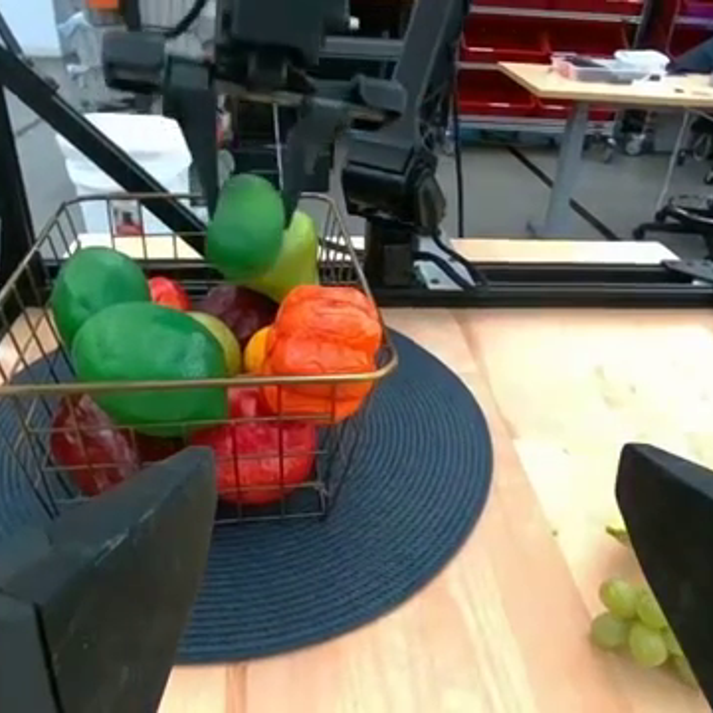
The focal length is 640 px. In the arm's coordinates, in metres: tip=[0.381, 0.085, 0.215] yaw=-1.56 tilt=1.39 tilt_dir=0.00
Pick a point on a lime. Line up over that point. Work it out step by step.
Lime: at (246, 224)
Spot straight below the gripper: below the image
Error right in the image ~ -0.074 m
Error up in the image ~ 0.291 m
Image right, in the arm's axes = (cos(yaw), sin(yaw)) = (cos(-1.56), sin(-1.56)) = (0.011, -1.000)
Image up, in the arm's axes = (-sin(yaw), cos(yaw)) = (1.000, 0.011)
Move = error right * image right + error up * image up = -0.074 * (0.011, -1.000) + 0.291 * (1.000, 0.011) = (0.290, 0.077) m
Goal = tip + move = (0.381, 0.085) + (0.290, 0.077) = (0.671, 0.162) m
Length of the move = sqrt(0.290**2 + 0.077**2) = 0.300 m
Lined up already (within 0.02 m)? 0.300 >= 0.02, so no
